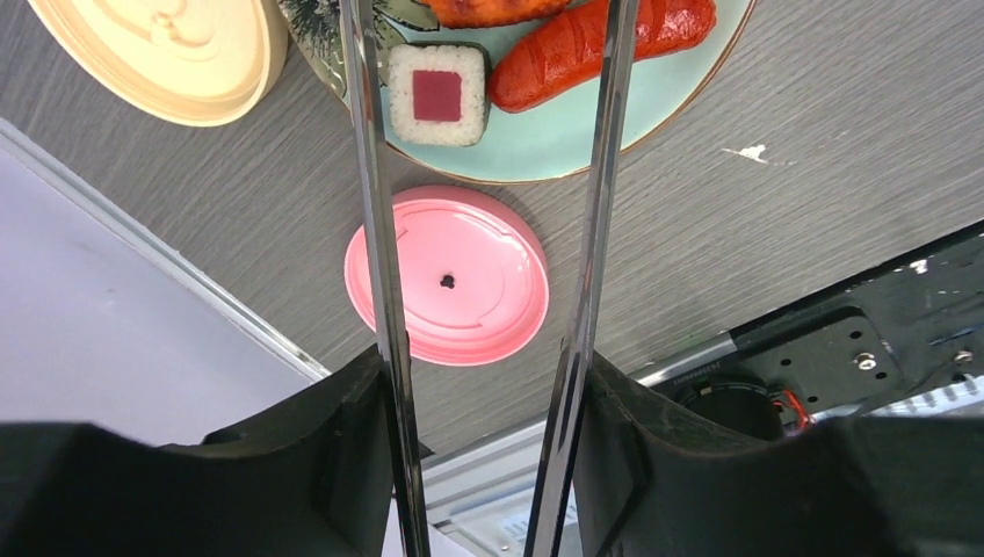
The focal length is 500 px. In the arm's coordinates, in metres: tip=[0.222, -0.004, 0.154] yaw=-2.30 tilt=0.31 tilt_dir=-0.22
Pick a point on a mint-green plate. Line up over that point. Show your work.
Mint-green plate: at (534, 145)
Going straight down, the gripper lands at: (524, 181)
Offset right in the picture ≈ 0.004 m
Offset up in the picture ≈ 0.017 m
Picture right, in the arm's axes = (cos(yaw), sin(yaw)) = (cos(-2.30), sin(-2.30)) = (-0.666, -0.746)
Picture up, in the arm's axes = (-sin(yaw), cos(yaw)) = (0.746, -0.666)
Move = offset right × picture right + offset up × picture up = 0.004 × (-0.666, -0.746) + 0.017 × (0.746, -0.666) = (0.010, -0.014) m
Goal = tip + move = (0.222, -0.004) + (0.010, -0.014) = (0.232, -0.018) m
Distance to move = √(0.010² + (-0.014)²) = 0.017 m
Already lined up (within 0.02 m)? 0.017 < 0.02, so yes
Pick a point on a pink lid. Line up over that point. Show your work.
Pink lid: at (472, 261)
Going straight down, the gripper lands at: (524, 181)
Offset right in the picture ≈ -0.031 m
Offset up in the picture ≈ -0.061 m
Picture right, in the arm's axes = (cos(yaw), sin(yaw)) = (cos(-2.30), sin(-2.30)) = (-0.666, -0.746)
Picture up, in the arm's axes = (-sin(yaw), cos(yaw)) = (0.746, -0.666)
Move = offset right × picture right + offset up × picture up = -0.031 × (-0.666, -0.746) + (-0.061) × (0.746, -0.666) = (-0.025, 0.064) m
Goal = tip + move = (0.222, -0.004) + (-0.025, 0.064) = (0.197, 0.060) m
Distance to move = √((-0.025)² + 0.064²) = 0.069 m
Already lined up (within 0.02 m)? 0.069 ≥ 0.02, so no
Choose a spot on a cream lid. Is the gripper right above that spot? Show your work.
Cream lid: at (186, 55)
Going straight down, the gripper lands at: (524, 181)
Offset right in the picture ≈ -0.169 m
Offset up in the picture ≈ 0.053 m
Picture right, in the arm's axes = (cos(yaw), sin(yaw)) = (cos(-2.30), sin(-2.30)) = (-0.666, -0.746)
Picture up, in the arm's axes = (-sin(yaw), cos(yaw)) = (0.746, -0.666)
Move = offset right × picture right + offset up × picture up = -0.169 × (-0.666, -0.746) + 0.053 × (0.746, -0.666) = (0.152, 0.091) m
Goal = tip + move = (0.222, -0.004) + (0.152, 0.091) = (0.374, 0.087) m
Distance to move = √(0.152² + 0.091²) = 0.177 m
Lined up (within 0.02 m)? 0.177 ≥ 0.02, so no
